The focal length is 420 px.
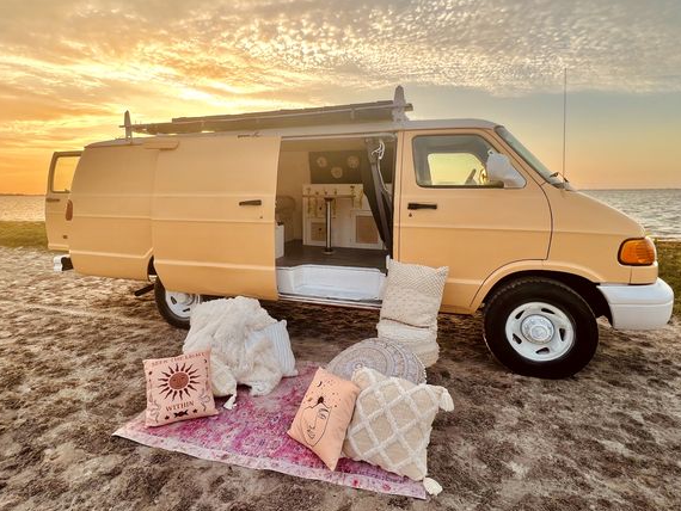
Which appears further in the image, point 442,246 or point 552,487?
point 442,246

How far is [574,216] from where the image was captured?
3994 mm

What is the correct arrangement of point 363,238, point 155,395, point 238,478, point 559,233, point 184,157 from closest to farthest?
1. point 238,478
2. point 155,395
3. point 559,233
4. point 184,157
5. point 363,238

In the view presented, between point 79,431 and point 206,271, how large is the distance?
216 centimetres

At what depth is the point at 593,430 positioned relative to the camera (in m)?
3.46

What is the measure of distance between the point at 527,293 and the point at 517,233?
22.9 inches

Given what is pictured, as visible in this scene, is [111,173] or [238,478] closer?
[238,478]

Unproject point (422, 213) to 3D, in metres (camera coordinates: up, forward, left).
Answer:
(0.46, 4.31, -0.84)

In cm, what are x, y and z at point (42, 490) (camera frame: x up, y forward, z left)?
(-146, 266, 188)

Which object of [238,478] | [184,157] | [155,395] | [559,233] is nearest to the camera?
[238,478]

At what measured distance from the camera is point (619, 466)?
3.05 metres

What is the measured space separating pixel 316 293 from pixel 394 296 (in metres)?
1.07

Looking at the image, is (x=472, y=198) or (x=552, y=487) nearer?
(x=552, y=487)

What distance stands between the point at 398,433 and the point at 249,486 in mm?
1009

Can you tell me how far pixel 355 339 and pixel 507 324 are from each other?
1886 millimetres

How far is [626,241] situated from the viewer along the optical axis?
395 centimetres

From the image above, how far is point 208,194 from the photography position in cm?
486

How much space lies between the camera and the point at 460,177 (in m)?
4.35

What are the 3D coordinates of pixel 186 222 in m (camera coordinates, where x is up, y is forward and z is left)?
(0.42, 5.00, 1.88)

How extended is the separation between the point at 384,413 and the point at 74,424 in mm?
2500

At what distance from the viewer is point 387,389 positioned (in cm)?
299

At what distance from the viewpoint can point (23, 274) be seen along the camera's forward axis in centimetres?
965

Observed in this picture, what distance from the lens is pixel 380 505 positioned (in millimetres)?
2611
